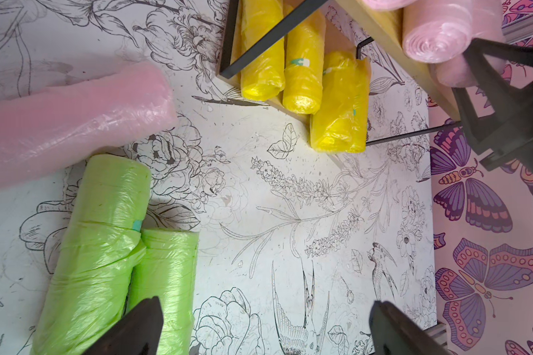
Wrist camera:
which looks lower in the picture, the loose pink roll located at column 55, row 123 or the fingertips In the picture, the fingertips appear lower than the loose pink roll located at column 55, row 123.
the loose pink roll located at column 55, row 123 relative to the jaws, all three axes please 149 mm to the left, 43 mm up and 105 mm forward to get there.
